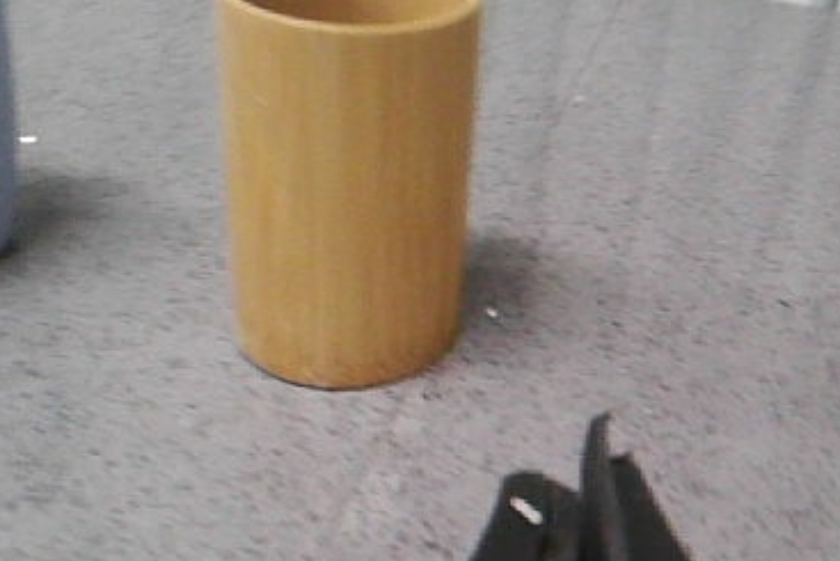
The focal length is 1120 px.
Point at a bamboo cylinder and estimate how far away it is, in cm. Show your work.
Location: (349, 37)
Endpoints: (227, 163), (468, 163)
Span in pixels = 468 - 227 = 241 px
Physical span: about 7.4 cm
Depth = focal length * physical span / span in pixels = 1120 * 7.4 / 241 = 34.4 cm
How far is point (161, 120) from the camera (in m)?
0.535
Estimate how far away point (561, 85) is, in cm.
61.1
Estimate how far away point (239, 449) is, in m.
0.353
